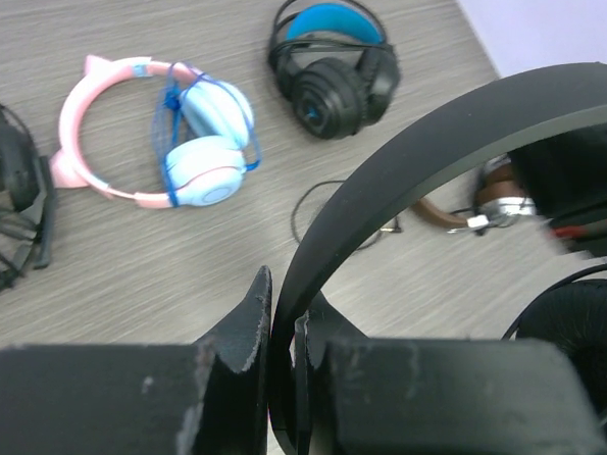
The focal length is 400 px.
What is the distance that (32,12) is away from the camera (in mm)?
465

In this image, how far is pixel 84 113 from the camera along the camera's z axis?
45.1cm

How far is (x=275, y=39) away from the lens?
52.3 centimetres

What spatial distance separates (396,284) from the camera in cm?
53.1

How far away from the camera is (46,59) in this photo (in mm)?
455

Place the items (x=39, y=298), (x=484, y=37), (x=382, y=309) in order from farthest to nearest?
(x=484, y=37) → (x=382, y=309) → (x=39, y=298)

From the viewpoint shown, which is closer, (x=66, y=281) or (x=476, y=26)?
(x=66, y=281)

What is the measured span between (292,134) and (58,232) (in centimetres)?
30.2

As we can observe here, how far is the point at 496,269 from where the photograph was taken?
59.1cm

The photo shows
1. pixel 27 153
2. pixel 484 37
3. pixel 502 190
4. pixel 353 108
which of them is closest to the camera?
pixel 27 153

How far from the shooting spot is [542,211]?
22.1 centimetres

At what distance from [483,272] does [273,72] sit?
1.338ft

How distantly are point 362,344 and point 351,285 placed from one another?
18.88 inches

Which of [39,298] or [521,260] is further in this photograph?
[521,260]

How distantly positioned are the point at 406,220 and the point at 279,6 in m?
0.366

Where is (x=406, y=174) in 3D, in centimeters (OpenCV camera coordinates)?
(2.1, -1.1, 8.2)

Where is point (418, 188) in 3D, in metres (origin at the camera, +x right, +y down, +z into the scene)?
(0.023, -0.008, 0.079)

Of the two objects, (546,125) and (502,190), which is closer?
(546,125)

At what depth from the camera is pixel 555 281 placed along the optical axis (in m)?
0.624

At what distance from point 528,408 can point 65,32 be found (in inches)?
23.25

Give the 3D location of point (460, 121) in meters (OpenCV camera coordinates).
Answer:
(0.031, -0.021, 0.080)

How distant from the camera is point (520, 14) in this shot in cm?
68.7

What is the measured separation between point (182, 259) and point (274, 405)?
357 millimetres
